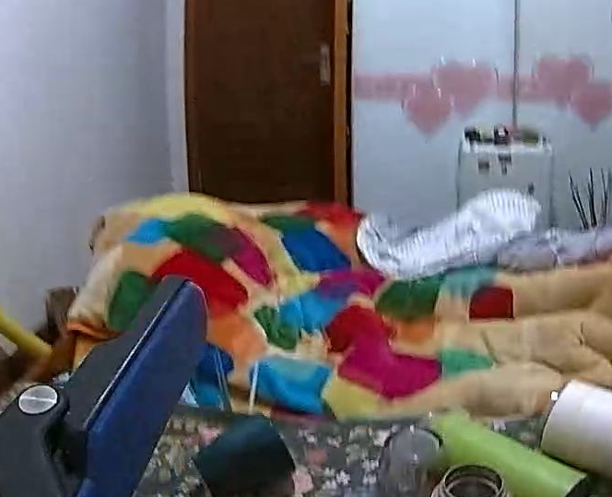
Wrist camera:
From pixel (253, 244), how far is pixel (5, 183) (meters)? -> Straight line: 0.983 m.
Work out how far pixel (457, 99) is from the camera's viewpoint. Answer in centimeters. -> I'd say 226.9 cm.
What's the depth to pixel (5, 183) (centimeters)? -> Approximately 165.0 cm.
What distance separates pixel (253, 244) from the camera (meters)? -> 1.213 m, roughly.
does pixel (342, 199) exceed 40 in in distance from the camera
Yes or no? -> yes
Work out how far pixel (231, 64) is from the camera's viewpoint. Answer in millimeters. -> Estimated at 2969 mm.
